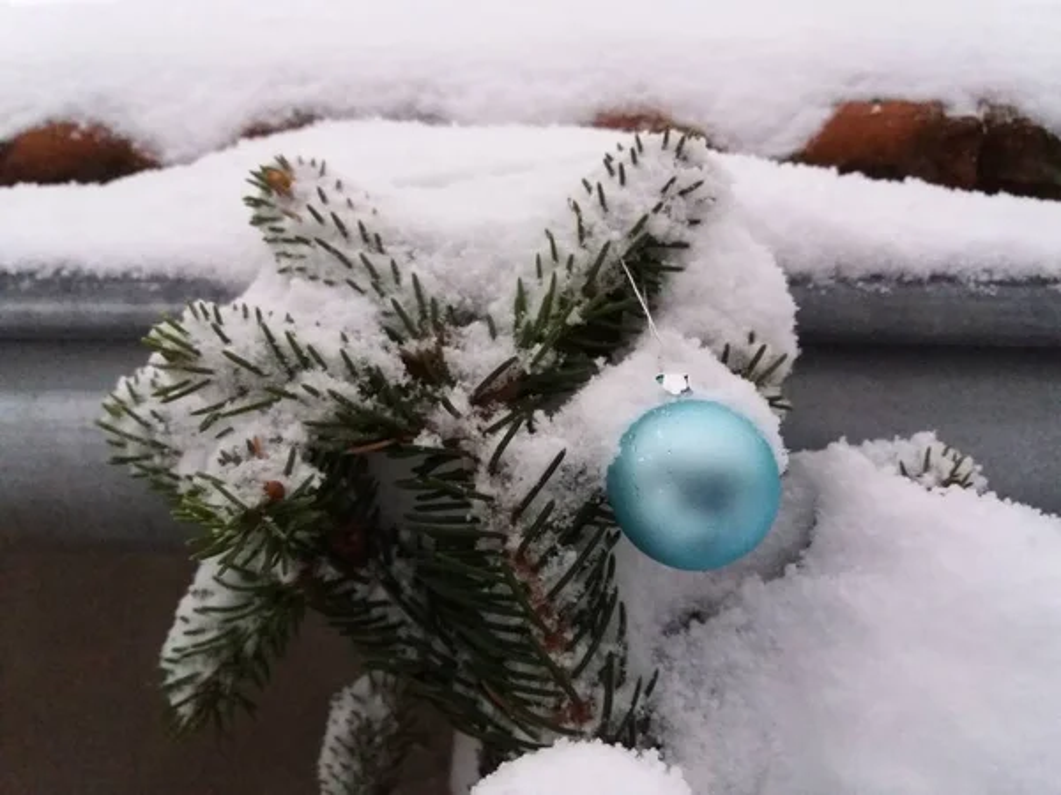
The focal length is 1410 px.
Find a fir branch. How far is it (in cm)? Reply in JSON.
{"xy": [225, 643], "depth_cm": 54.1}
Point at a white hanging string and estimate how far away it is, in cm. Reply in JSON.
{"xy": [664, 377], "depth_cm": 48.7}
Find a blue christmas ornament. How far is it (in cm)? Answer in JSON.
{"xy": [694, 484], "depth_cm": 46.3}
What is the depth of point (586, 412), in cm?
49.0
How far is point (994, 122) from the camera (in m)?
0.677
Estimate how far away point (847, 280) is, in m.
0.599
